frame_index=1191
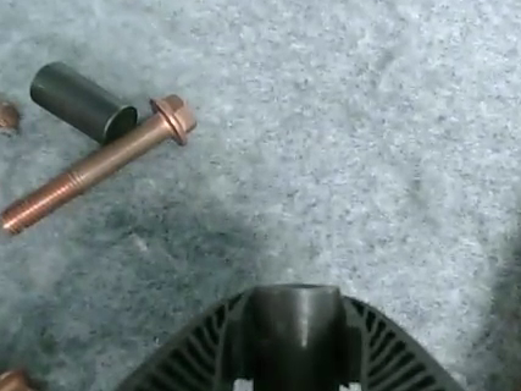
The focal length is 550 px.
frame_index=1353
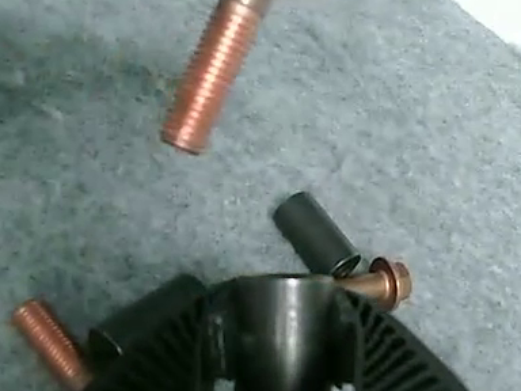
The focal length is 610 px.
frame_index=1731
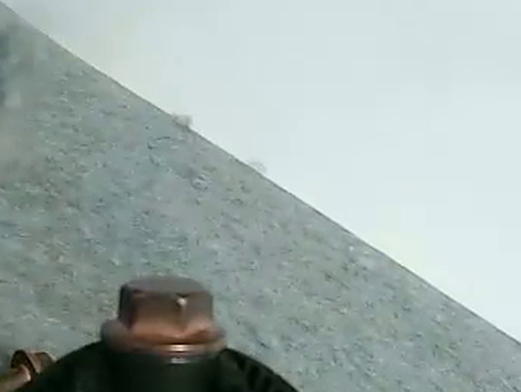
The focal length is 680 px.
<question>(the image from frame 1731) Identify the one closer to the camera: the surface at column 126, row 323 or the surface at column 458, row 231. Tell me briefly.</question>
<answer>The surface at column 126, row 323, it seems.</answer>
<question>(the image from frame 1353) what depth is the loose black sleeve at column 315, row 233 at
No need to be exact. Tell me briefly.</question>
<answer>Its depth is about 23 centimetres.</answer>
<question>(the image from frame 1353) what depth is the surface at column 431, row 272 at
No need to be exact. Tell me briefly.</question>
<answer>The depth is 25 centimetres.</answer>
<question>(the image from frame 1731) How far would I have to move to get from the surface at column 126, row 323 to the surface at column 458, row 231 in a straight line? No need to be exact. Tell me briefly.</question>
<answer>The distance is about 36 centimetres.</answer>
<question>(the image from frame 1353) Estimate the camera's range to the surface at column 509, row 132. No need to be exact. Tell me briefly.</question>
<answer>Maybe 35 centimetres.</answer>
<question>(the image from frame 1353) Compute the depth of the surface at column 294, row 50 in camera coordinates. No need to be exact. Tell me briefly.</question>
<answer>Roughly 34 centimetres from the viewpoint.</answer>
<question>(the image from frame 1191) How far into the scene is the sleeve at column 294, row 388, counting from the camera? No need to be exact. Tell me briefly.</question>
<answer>Its depth is about 11 centimetres.</answer>
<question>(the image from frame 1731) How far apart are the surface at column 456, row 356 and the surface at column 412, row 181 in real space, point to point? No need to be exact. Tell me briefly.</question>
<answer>They're about 11 centimetres apart.</answer>
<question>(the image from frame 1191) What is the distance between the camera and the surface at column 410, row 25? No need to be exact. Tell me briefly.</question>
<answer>Roughly 25 centimetres from the viewpoint.</answer>
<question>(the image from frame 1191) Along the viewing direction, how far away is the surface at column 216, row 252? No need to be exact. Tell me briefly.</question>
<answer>Looks like 19 centimetres.</answer>
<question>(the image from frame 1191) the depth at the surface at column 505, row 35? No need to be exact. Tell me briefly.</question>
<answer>Roughly 25 centimetres from the viewpoint.</answer>
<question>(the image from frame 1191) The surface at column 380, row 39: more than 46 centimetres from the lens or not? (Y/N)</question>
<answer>N</answer>
